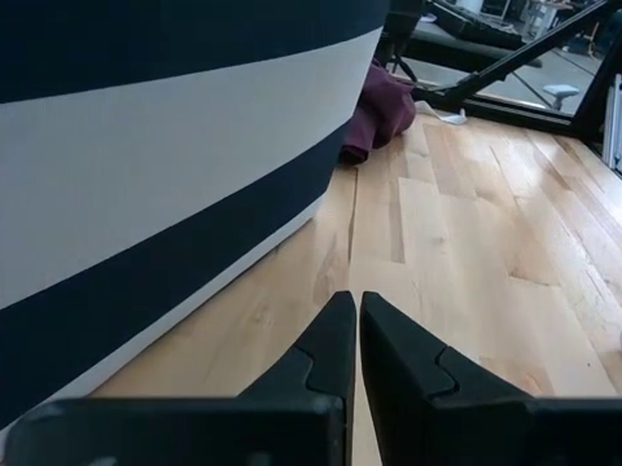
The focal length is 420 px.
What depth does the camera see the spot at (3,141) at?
Close to 99mm.
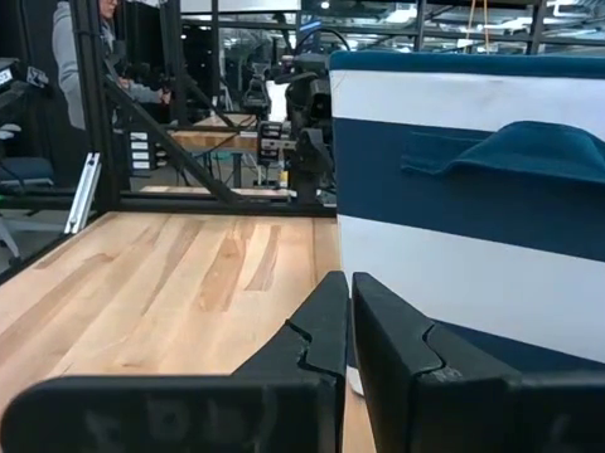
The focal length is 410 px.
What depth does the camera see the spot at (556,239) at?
Close to 224mm.
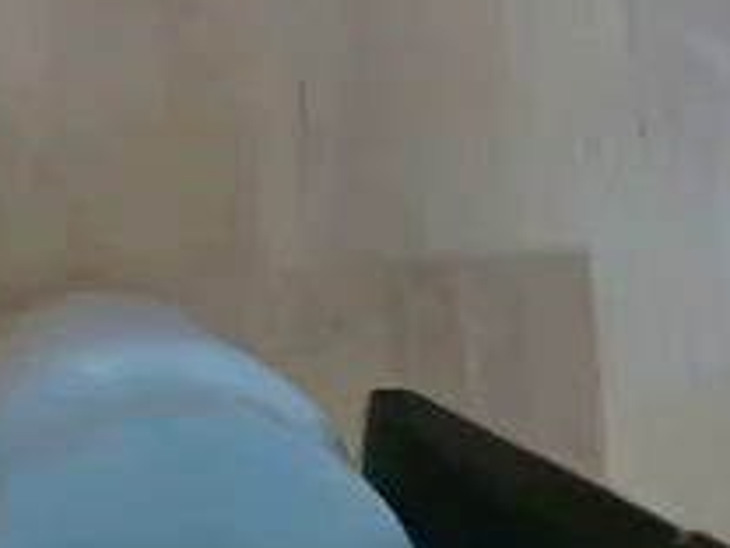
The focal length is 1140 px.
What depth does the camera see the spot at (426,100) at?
Close to 157mm.
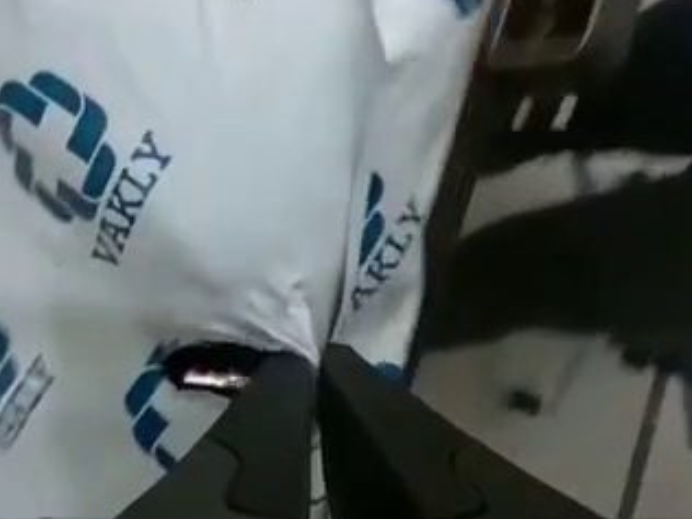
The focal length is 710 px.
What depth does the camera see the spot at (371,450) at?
Close to 75mm.
